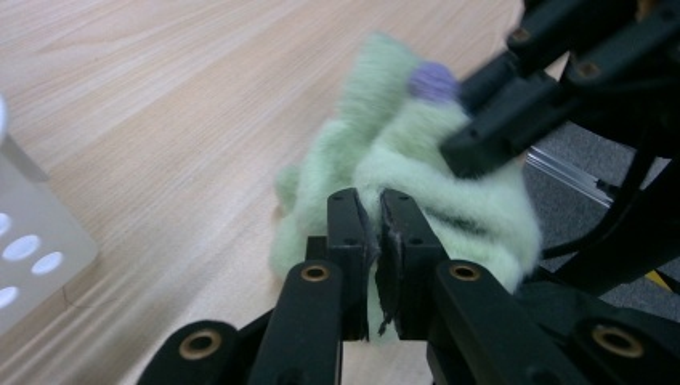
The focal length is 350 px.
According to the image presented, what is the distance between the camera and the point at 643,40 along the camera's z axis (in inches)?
3.95

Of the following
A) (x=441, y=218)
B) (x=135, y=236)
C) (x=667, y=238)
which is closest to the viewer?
(x=441, y=218)

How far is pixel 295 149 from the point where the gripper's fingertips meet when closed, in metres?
0.087

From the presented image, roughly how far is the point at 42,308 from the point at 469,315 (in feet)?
0.503

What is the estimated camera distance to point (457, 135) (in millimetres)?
111

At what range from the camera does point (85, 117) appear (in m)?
0.174

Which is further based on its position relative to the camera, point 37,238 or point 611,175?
point 611,175

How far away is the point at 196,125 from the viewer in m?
0.184

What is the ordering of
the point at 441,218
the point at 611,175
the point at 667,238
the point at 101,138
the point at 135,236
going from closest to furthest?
the point at 441,218 < the point at 135,236 < the point at 101,138 < the point at 667,238 < the point at 611,175

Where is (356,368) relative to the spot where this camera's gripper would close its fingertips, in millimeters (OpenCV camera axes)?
(-3, 63, 25)

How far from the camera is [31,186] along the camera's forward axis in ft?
0.306

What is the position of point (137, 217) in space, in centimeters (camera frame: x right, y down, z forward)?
(-9.0, 1.1, 15.3)

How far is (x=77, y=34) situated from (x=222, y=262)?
16.8 centimetres

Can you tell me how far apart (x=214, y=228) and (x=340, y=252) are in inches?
4.11

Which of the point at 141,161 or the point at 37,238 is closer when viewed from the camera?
the point at 37,238

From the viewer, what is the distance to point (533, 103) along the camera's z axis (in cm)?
10.8

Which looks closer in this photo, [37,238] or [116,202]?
[37,238]

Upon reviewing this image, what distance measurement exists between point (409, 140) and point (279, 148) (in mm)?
87

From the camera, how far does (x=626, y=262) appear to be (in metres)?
0.355

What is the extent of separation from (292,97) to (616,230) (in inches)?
13.94

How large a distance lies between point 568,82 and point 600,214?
1.091 m

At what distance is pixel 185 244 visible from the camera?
15.1cm

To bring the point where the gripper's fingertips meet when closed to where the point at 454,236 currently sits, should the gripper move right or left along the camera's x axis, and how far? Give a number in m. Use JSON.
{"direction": "right", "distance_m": 0.022}

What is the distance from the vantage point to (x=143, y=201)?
158 mm

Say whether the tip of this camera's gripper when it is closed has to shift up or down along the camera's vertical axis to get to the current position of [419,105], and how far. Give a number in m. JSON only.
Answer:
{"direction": "up", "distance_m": 0.040}

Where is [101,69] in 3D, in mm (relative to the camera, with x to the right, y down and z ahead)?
(-132, -68, 192)

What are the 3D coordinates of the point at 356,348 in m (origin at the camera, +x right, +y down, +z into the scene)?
(0.007, 0.064, 0.143)
